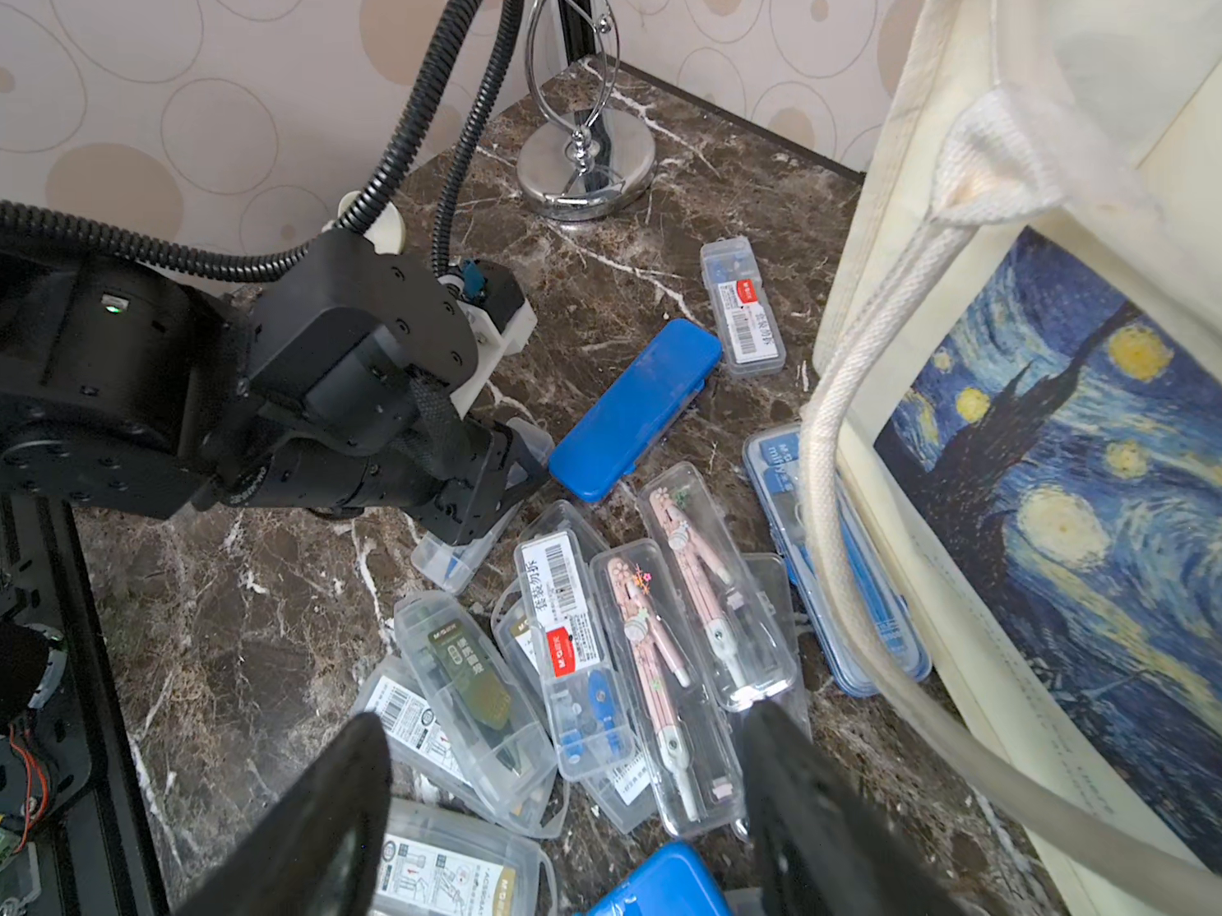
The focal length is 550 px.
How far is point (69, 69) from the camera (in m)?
0.46
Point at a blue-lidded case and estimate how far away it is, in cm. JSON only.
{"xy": [770, 448], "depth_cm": 37.5}
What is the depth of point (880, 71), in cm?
47.5
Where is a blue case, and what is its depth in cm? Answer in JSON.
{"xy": [600, 451], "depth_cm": 39.4}
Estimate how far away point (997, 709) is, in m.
0.28
